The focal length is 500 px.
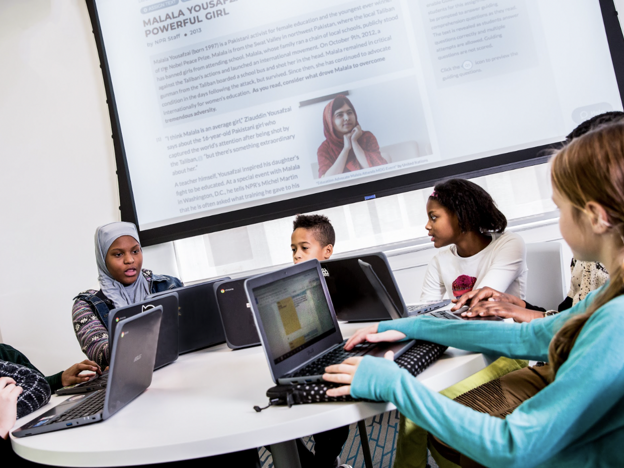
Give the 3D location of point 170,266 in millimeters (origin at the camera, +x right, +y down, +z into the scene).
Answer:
(-915, 210, 3244)

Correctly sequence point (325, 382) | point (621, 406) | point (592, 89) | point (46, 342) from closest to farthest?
point (621, 406), point (325, 382), point (592, 89), point (46, 342)

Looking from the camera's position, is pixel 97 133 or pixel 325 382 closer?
pixel 325 382

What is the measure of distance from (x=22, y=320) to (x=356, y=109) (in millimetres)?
2421

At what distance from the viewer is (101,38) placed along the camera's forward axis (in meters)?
2.96

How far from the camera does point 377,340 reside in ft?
3.91

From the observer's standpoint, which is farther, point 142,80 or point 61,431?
point 142,80

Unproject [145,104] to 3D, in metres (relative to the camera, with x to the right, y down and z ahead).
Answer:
(-0.99, -0.77, 2.97)

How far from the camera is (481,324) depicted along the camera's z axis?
1.16 metres

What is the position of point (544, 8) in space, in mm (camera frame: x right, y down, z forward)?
(1214, -1178, 2650)

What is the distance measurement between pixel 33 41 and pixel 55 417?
271 centimetres

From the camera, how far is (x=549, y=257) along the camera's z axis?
84.9 inches

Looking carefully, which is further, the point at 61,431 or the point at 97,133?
the point at 97,133

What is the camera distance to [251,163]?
2.89 metres

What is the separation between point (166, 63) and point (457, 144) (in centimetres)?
173

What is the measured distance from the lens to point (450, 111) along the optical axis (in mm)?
2715

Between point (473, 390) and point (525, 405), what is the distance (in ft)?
2.02

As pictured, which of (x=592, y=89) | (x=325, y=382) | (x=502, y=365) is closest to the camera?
(x=325, y=382)

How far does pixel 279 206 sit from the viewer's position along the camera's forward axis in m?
2.86

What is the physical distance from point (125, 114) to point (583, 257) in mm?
2691

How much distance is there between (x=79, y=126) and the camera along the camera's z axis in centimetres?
304

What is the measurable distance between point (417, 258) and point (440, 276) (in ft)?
1.78

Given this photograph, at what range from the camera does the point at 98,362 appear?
6.22 ft
